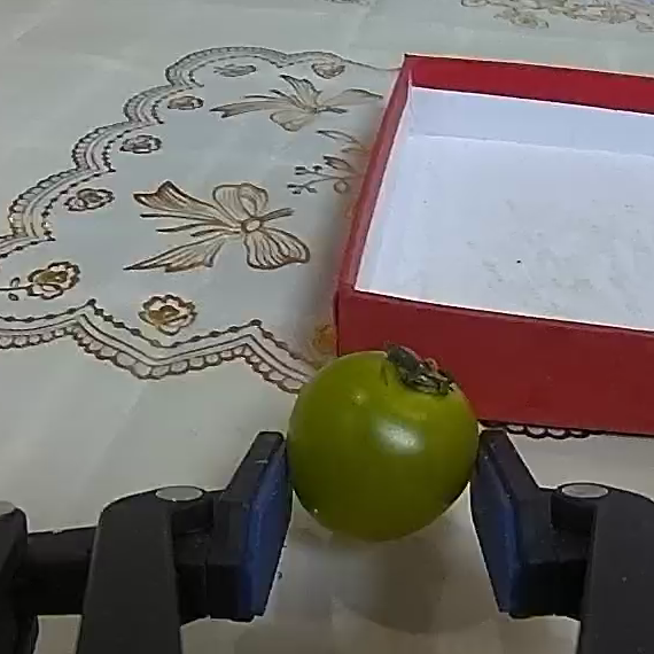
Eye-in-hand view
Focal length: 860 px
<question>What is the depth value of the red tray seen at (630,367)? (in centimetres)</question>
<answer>19.7 cm</answer>
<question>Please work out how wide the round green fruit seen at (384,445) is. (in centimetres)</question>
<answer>3.3 cm</answer>
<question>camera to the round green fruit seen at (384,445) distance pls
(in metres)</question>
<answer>0.136 m</answer>
